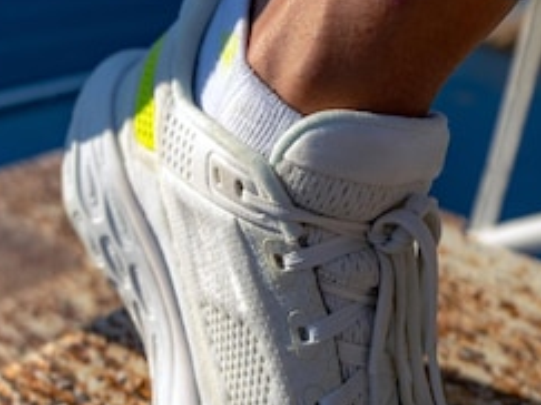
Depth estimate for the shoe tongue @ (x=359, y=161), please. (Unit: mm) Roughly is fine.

It's 276 millimeters away.

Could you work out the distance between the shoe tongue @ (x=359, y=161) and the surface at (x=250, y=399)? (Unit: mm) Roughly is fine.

I'd say 85 millimeters.

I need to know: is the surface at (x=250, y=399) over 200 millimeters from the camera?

Yes

